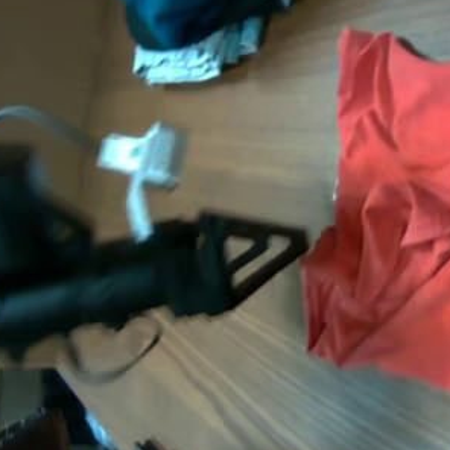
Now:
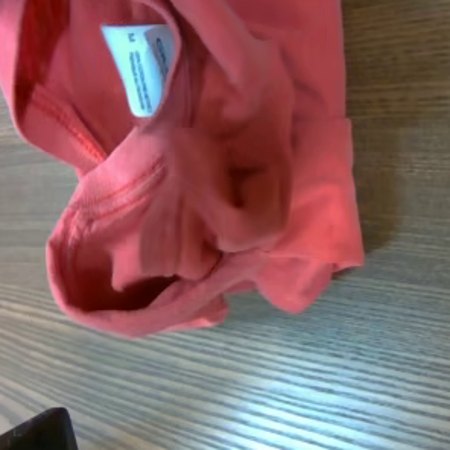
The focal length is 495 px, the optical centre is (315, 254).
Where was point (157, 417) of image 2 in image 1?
out of view
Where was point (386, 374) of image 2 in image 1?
out of view
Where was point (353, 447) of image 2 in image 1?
out of view
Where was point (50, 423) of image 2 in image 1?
on the gripper
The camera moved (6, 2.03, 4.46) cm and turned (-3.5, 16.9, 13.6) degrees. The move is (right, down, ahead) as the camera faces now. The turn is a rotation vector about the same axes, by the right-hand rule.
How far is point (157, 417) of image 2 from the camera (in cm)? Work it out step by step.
Same point in image 1: out of view, so can't triangulate
Depth ≈ 35.0 cm
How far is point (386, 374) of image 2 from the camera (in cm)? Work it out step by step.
Same point in image 1: out of view, so can't triangulate
Depth ≈ 25.8 cm
